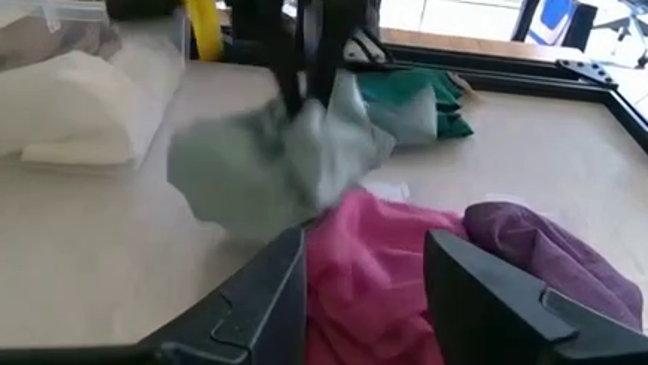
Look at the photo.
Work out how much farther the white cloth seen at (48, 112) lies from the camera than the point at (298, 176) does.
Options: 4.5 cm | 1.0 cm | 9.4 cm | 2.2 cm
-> 9.4 cm
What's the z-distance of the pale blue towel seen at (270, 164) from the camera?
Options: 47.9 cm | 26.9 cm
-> 26.9 cm
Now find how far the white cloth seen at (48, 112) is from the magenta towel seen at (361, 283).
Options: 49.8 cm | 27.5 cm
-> 27.5 cm
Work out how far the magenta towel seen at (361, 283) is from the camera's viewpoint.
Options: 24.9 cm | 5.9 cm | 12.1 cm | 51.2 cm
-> 24.9 cm
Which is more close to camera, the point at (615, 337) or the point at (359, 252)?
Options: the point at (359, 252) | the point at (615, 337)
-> the point at (615, 337)
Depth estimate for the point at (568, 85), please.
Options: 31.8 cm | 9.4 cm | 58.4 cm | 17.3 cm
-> 58.4 cm
